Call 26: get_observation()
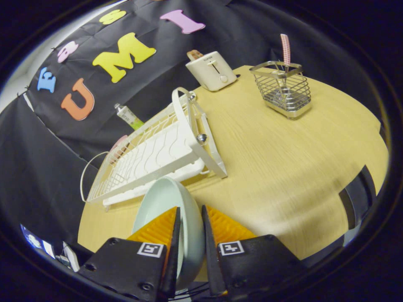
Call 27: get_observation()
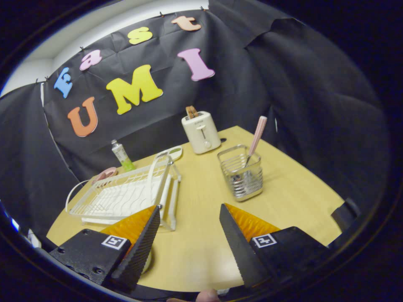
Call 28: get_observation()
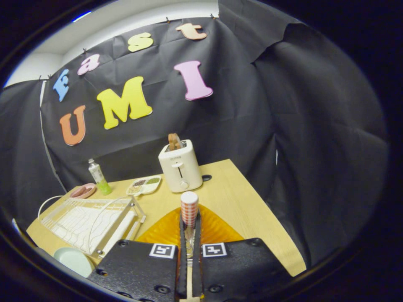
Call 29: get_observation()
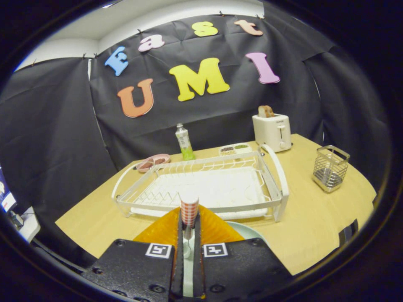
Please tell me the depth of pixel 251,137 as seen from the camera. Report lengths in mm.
860
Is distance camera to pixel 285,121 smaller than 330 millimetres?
Nope
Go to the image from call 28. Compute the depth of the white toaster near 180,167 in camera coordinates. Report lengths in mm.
443
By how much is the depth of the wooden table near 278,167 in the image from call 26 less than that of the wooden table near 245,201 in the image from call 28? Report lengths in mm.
192
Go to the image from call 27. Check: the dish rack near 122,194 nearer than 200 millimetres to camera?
Nope
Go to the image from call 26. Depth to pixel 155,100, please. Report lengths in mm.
751
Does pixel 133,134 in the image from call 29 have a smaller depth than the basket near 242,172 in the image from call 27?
Nope
